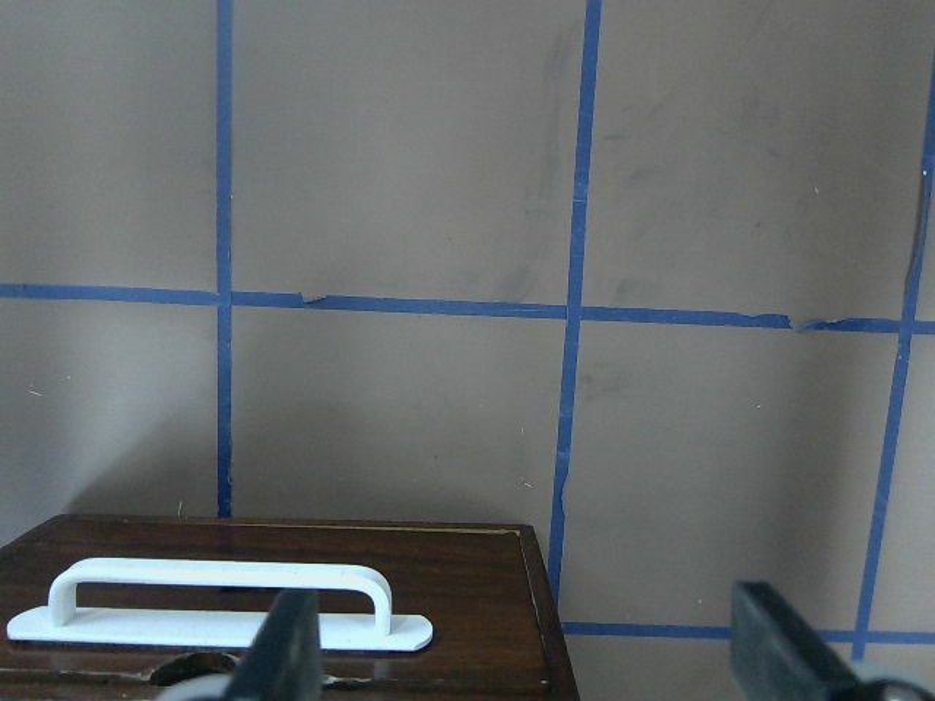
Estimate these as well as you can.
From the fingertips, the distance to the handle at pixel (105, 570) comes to 26.2 cm.
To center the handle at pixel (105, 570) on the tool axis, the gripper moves 19.2 cm to the left and 6.5 cm down.
